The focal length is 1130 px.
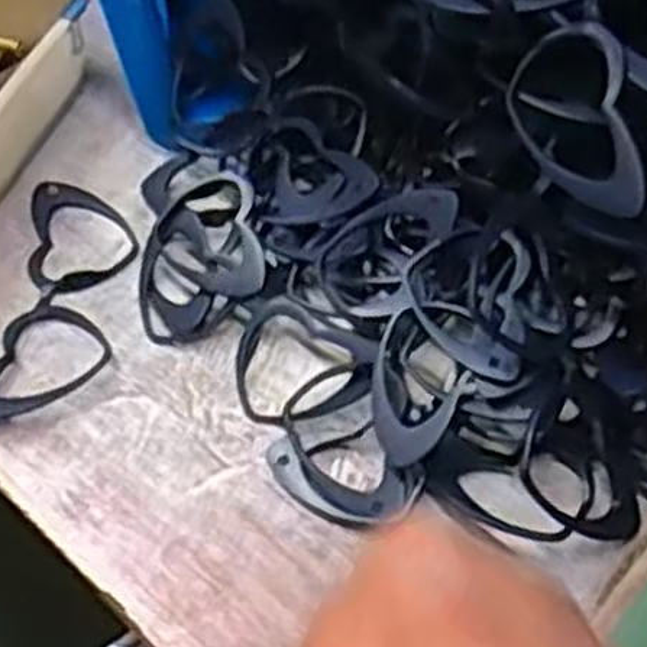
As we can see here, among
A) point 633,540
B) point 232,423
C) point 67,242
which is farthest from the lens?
point 67,242

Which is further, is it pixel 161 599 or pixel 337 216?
pixel 337 216

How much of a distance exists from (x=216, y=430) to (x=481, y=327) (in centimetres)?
13.4

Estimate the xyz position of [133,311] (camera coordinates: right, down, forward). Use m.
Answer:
(-0.095, -0.006, 0.574)

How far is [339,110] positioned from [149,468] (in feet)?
0.684

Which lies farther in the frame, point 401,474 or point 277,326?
point 277,326

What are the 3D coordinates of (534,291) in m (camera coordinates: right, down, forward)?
(0.095, -0.014, 0.500)

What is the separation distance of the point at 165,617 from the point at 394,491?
0.357 ft

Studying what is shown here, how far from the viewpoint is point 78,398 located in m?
0.547

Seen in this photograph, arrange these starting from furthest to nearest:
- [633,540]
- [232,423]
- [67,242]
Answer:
[67,242] → [232,423] → [633,540]

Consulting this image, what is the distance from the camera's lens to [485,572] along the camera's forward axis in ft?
0.977

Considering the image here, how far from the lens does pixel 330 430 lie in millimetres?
523

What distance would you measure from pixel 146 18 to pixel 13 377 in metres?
0.189

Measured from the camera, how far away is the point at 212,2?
1.930 feet

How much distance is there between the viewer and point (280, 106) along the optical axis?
1.905 feet

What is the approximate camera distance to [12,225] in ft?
2.018

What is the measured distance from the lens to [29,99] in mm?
605

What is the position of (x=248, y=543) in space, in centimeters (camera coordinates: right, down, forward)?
(-3.2, 9.5, 49.8)

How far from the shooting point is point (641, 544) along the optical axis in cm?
48.3

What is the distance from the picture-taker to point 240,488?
1.687 ft

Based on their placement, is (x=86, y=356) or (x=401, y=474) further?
(x=86, y=356)

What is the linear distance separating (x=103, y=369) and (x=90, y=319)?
3.4 cm
